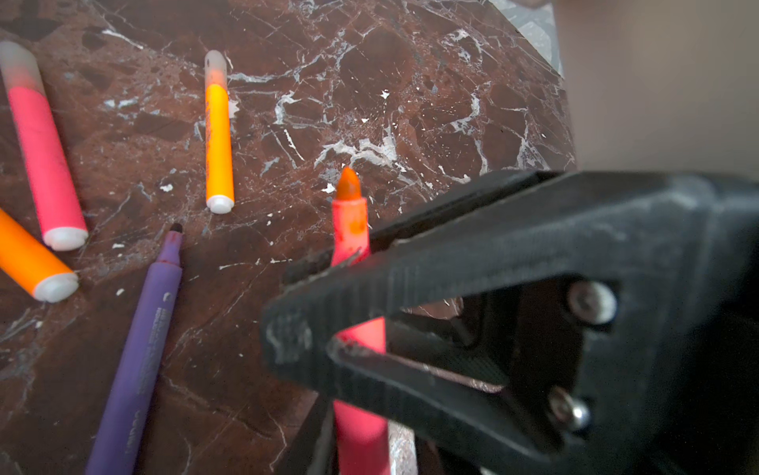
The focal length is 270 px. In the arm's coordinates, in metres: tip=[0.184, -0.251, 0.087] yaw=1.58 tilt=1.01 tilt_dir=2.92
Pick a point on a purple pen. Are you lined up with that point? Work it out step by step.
Purple pen: pixel (122, 424)
Going straight down, the gripper lands at: (330, 392)
Error right in the image ≈ -0.093 m
Error up in the image ≈ -0.011 m
Image right, in the arm's axes = (cos(yaw), sin(yaw)) = (cos(1.58), sin(1.58)) = (-0.009, 1.000)
Image up, in the arm's axes = (-sin(yaw), cos(yaw)) = (-1.000, -0.009)
Move = error right × image right + error up × image up = -0.093 × (-0.009, 1.000) + (-0.011) × (-1.000, -0.009) = (0.012, -0.093) m
Goal = tip + move = (0.184, -0.251) + (0.012, -0.093) = (0.196, -0.344) m
Distance to move = √(0.012² + (-0.093)²) = 0.094 m
Lined up (within 0.02 m)? 0.094 ≥ 0.02, so no
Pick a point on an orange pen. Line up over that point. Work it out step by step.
Orange pen: pixel (219, 187)
Going straight down, the gripper lands at: (330, 392)
Error right in the image ≈ -0.084 m
Error up in the image ≈ 0.109 m
Image right, in the arm's axes = (cos(yaw), sin(yaw)) = (cos(1.58), sin(1.58)) = (-0.009, 1.000)
Image up, in the arm's axes = (-sin(yaw), cos(yaw)) = (-1.000, -0.009)
Move = error right × image right + error up × image up = -0.084 × (-0.009, 1.000) + 0.109 × (-1.000, -0.009) = (-0.108, -0.085) m
Goal = tip + move = (0.184, -0.251) + (-0.108, -0.085) = (0.076, -0.336) m
Distance to move = √((-0.108)² + (-0.085)²) = 0.137 m
Lined up already (within 0.02 m)? 0.137 ≥ 0.02, so no
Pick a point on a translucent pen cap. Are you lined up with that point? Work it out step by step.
Translucent pen cap: pixel (214, 58)
Going straight down, the gripper lands at: (330, 392)
Error right in the image ≈ -0.115 m
Error up in the image ≈ 0.219 m
Image right, in the arm's axes = (cos(yaw), sin(yaw)) = (cos(1.58), sin(1.58)) = (-0.009, 1.000)
Image up, in the arm's axes = (-sin(yaw), cos(yaw)) = (-1.000, -0.009)
Move = error right × image right + error up × image up = -0.115 × (-0.009, 1.000) + 0.219 × (-1.000, -0.009) = (-0.218, -0.117) m
Goal = tip + move = (0.184, -0.251) + (-0.218, -0.117) = (-0.034, -0.368) m
Distance to move = √((-0.218)² + (-0.117)²) = 0.247 m
Lined up (within 0.02 m)? 0.247 ≥ 0.02, so no
